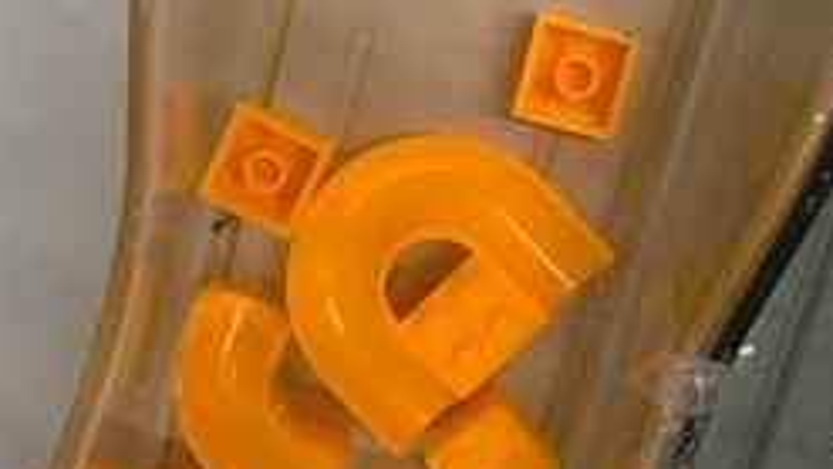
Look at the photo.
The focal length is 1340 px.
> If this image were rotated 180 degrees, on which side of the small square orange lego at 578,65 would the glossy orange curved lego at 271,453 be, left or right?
right
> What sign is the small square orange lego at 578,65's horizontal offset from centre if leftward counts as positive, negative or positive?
negative
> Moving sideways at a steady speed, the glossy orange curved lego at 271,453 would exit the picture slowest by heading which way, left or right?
right
